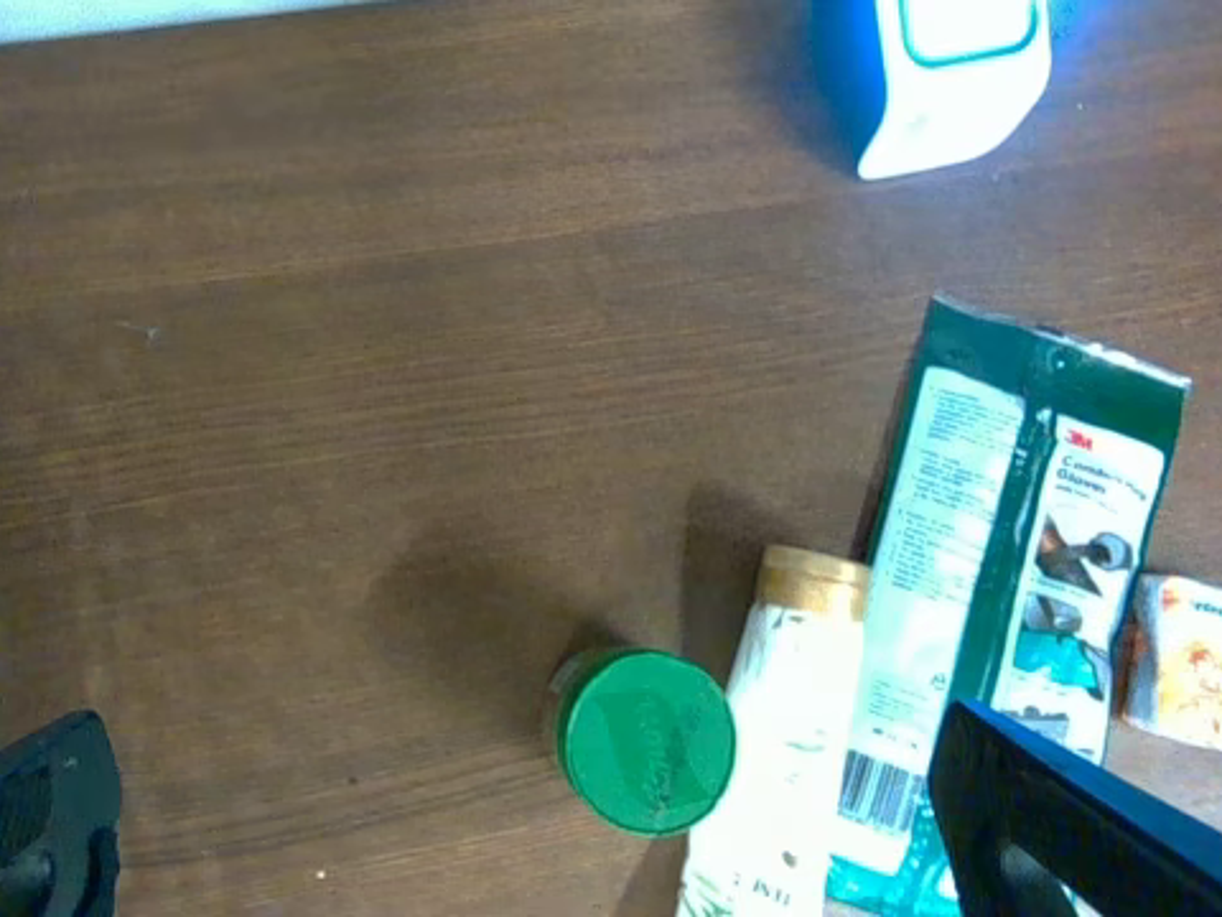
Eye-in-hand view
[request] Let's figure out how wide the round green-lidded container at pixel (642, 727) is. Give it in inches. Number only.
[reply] 2.7
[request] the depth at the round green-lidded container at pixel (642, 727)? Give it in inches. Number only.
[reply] 12.1
